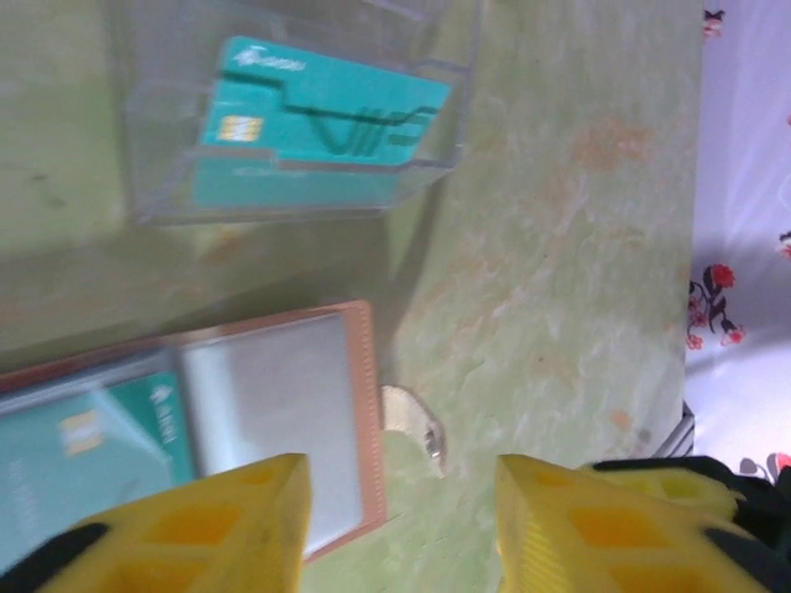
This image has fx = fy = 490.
Laterally, the teal credit card at pixel (287, 104) lies away from the gripper tips by 3 cm to the left.
According to the wrist camera, the teal credit card at pixel (287, 104) sits relative to the claw's center line at 5 cm up.
The approach-axis offset between the TCP and the teal credit card at pixel (287, 104) is 8 cm.
